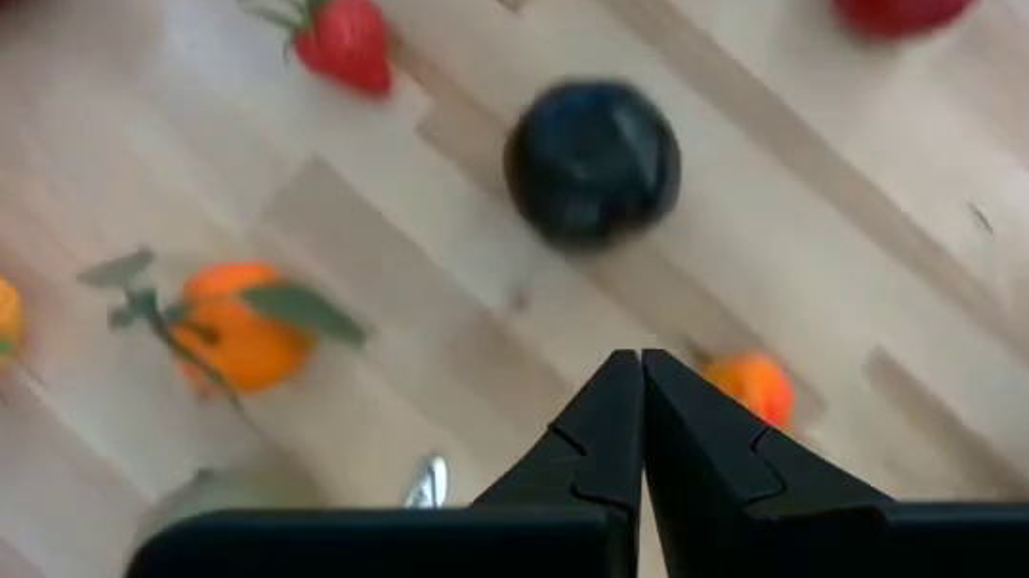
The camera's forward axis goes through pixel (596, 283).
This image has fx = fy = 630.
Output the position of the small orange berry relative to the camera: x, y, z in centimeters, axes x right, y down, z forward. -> (5.7, 3.8, 20.8)
